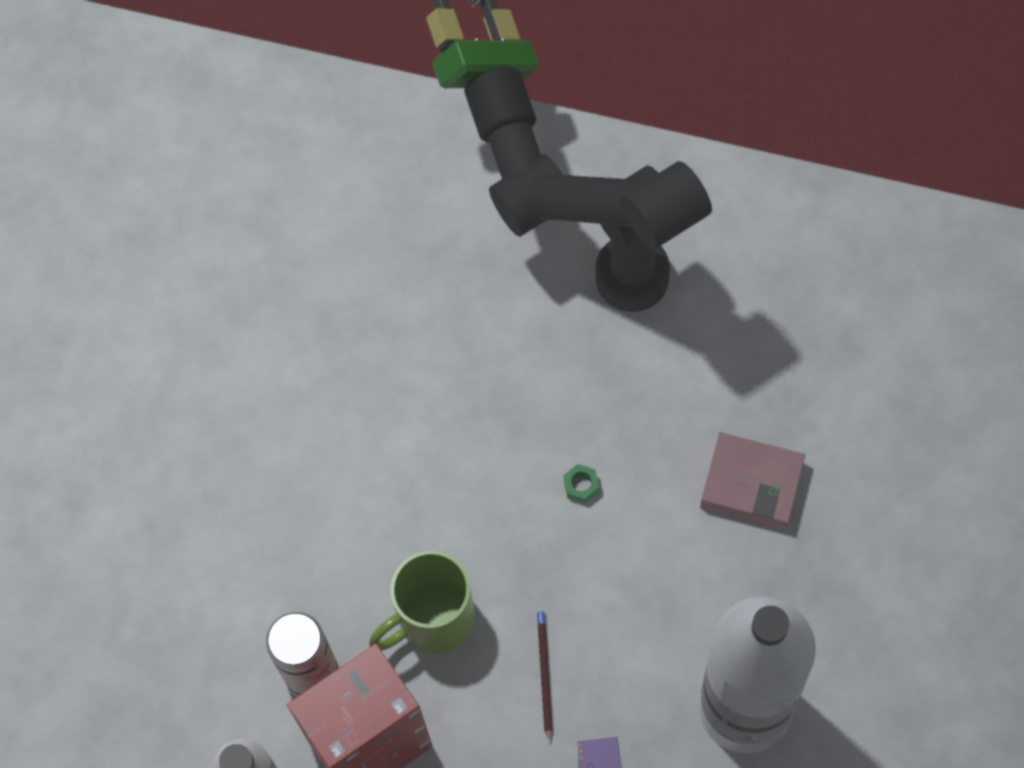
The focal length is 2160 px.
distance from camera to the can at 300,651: 1.95 m
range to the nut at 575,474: 2.13 m
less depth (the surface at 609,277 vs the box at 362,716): the box at 362,716
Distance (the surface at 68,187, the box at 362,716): 0.72 m
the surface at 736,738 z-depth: 1.98 m
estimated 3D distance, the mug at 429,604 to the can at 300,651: 0.19 m
